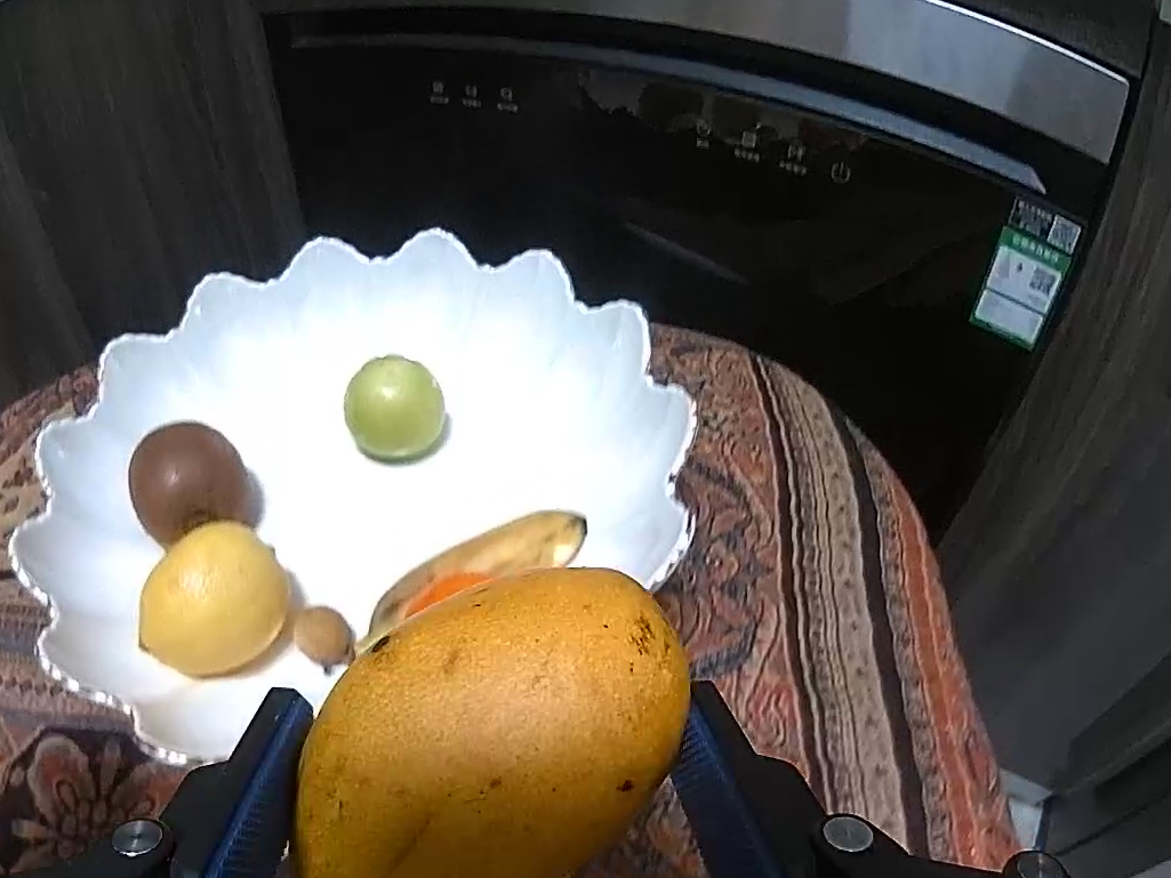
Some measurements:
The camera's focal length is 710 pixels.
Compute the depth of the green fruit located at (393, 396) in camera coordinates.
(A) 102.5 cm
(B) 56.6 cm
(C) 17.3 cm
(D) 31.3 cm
(D) 31.3 cm
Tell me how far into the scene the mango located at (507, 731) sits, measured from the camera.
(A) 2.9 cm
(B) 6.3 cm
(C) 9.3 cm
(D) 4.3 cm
(C) 9.3 cm
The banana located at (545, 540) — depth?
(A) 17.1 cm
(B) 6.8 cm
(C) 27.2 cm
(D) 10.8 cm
(C) 27.2 cm
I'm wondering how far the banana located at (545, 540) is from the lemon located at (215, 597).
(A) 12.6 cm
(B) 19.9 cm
(A) 12.6 cm
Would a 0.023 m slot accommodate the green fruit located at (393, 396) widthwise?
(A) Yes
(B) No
(B) No
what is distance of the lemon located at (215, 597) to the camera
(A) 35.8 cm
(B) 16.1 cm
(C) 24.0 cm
(C) 24.0 cm
